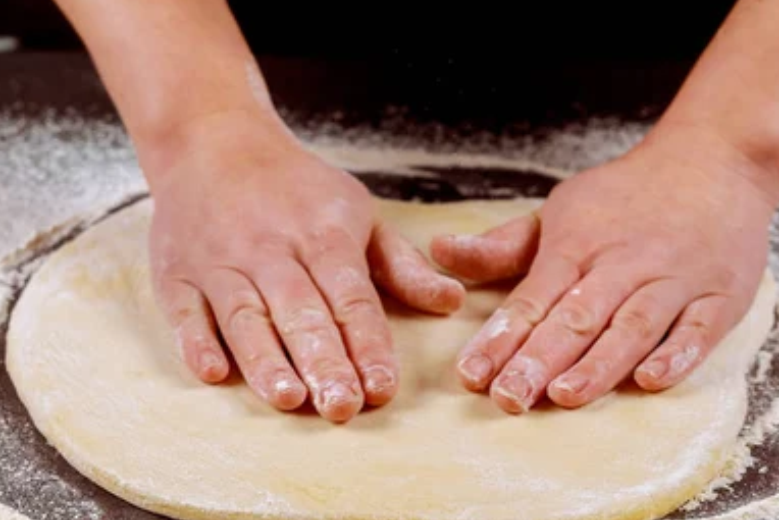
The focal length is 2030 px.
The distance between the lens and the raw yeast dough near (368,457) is 36.4 inches.
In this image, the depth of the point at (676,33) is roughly 50.9 inches.
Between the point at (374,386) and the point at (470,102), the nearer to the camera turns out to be the point at (374,386).
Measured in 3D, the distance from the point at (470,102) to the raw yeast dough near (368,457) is 16.2 inches.
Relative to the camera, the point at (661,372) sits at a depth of 38.0 inches.
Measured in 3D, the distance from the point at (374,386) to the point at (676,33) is 18.0 inches.
